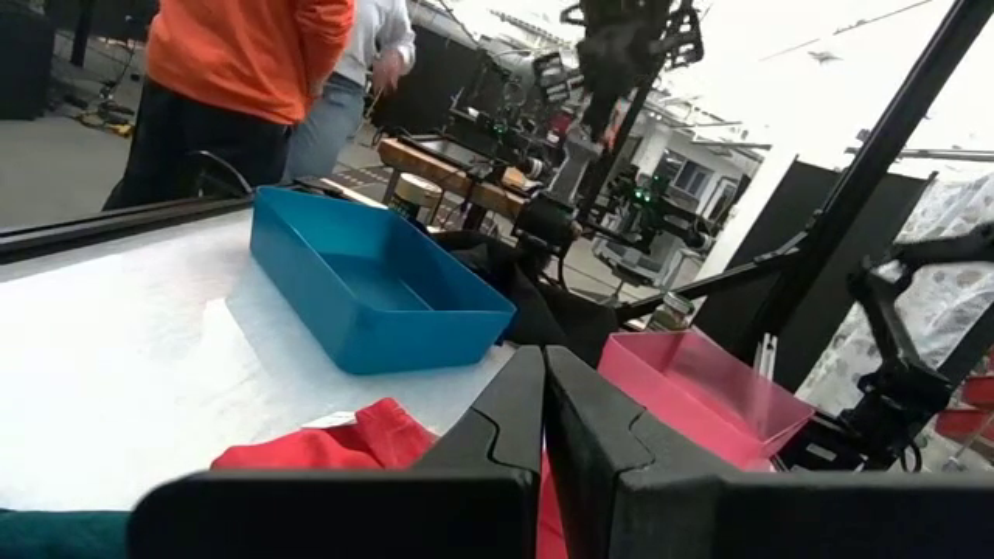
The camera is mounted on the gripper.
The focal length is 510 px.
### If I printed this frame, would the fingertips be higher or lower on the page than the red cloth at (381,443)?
Higher

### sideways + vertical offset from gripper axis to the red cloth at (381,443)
8.5 centimetres to the left, 14.4 centimetres down

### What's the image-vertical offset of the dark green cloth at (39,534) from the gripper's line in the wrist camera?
11.1 centimetres down

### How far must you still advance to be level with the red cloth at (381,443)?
Around 16.3 centimetres

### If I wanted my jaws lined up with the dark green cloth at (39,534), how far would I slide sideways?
19.9 centimetres to the left

